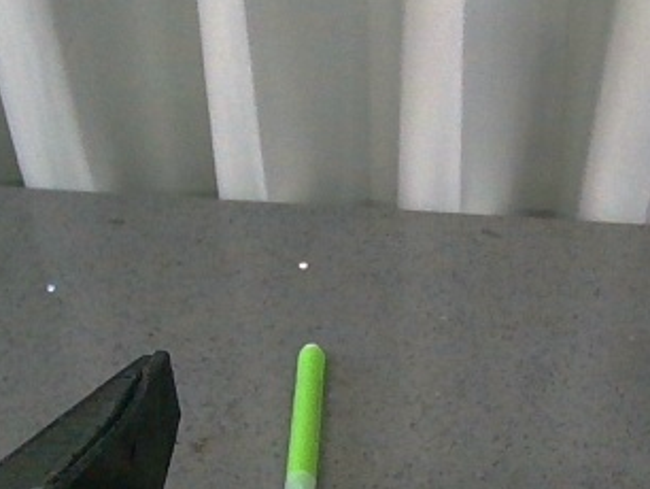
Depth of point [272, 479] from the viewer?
~44.7cm
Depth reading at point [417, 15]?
~58.1cm
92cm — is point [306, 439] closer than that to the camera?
yes
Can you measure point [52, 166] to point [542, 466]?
~45.3cm
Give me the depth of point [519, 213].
~68.2cm
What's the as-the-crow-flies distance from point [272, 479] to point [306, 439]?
~2.6cm
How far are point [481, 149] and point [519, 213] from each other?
~8.2cm
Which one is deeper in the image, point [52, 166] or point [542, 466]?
point [52, 166]
